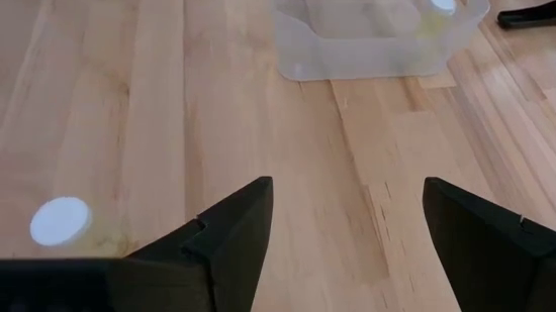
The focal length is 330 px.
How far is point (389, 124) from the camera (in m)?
0.31
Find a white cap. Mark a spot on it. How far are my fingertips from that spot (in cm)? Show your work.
Where the fingertips would meet: pixel (353, 189), depth ≈ 10.9 cm
White cap: pixel (62, 220), depth ≈ 17.4 cm
Forward = object depth - fingertip depth = 17.4 - 10.9 = 6.5 cm
Right of the fingertips ≈ -15.0 cm
Down from the fingertips ≈ 2.8 cm
Total distance = √(forward² + right² + down²) = √(6.5² + (-15.0)² + 2.8²) = 16.6 cm
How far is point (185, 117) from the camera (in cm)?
28.5
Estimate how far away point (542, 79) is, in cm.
36.7
